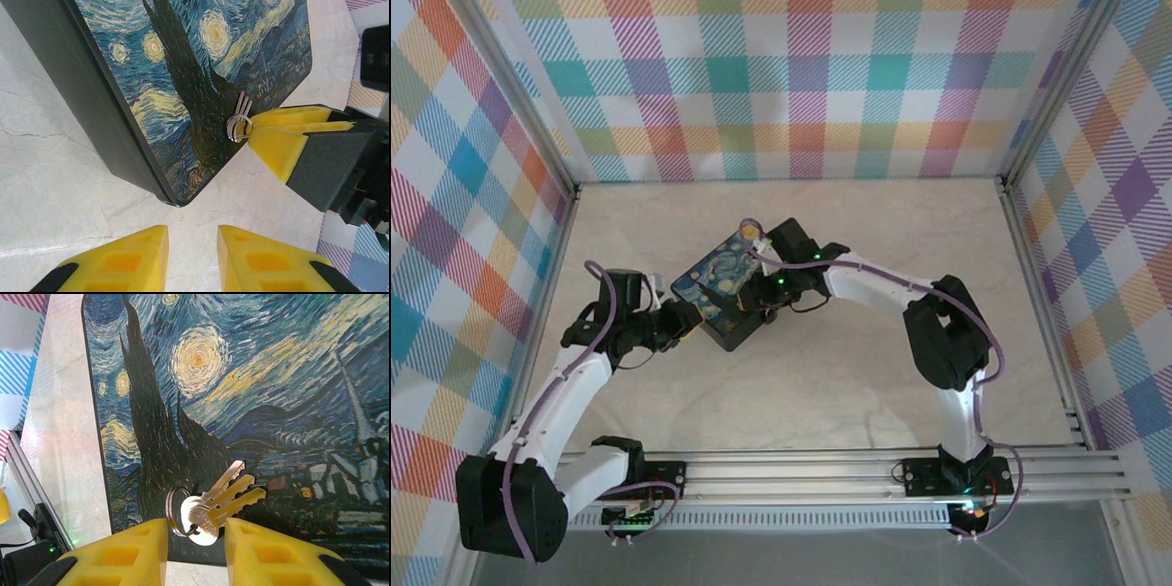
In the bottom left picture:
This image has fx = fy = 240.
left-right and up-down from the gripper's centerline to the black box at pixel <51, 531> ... Left 23.1 cm, down 22.9 cm.
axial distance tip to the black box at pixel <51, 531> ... 21.1 cm.
